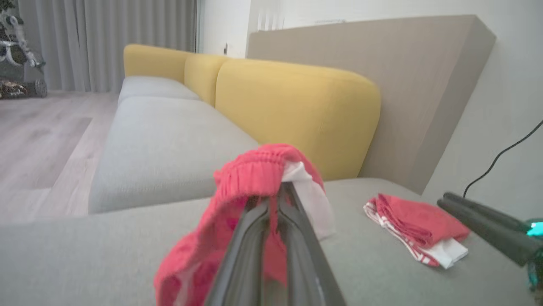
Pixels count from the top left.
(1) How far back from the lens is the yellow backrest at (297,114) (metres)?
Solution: The camera is 0.74 metres from the yellow backrest at (297,114).
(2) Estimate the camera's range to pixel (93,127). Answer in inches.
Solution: It's roughly 64 inches from the lens.
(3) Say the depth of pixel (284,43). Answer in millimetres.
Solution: 1316 millimetres from the camera.
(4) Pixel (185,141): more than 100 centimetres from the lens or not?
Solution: No.
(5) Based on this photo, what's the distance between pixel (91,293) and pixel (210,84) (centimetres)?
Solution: ~157 centimetres
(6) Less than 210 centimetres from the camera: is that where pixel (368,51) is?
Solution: Yes.
